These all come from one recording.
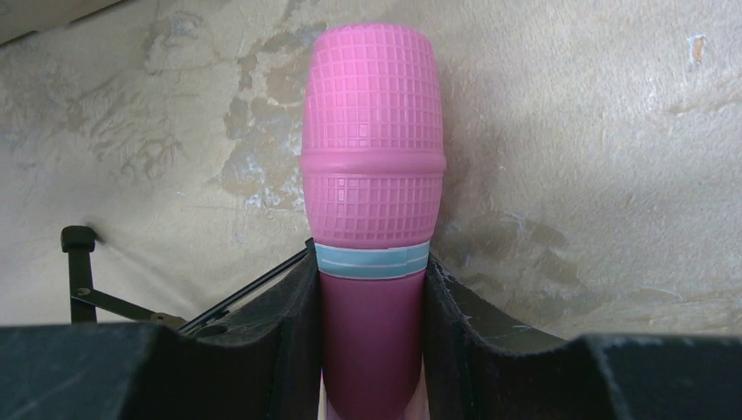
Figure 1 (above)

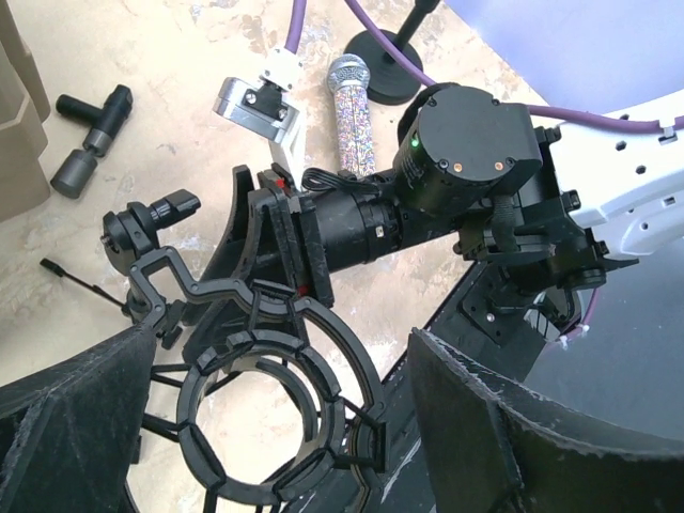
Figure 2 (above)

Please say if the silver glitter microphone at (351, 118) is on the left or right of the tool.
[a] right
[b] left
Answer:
[a] right
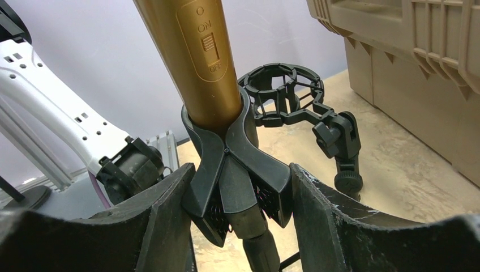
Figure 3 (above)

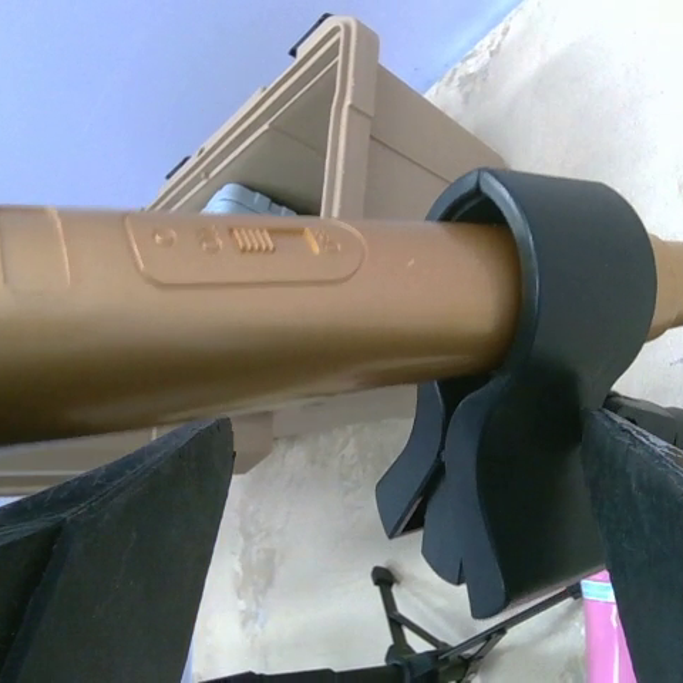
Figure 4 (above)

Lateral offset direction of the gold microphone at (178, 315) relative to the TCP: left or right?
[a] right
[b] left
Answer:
[b] left
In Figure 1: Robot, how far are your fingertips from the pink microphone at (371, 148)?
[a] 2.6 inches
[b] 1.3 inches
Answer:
[a] 2.6 inches
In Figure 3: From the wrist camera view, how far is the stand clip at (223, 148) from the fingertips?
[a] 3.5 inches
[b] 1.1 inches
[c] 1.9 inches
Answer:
[b] 1.1 inches
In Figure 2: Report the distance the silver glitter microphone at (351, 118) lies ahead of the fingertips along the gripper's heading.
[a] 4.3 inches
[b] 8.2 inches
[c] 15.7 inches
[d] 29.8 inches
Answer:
[c] 15.7 inches
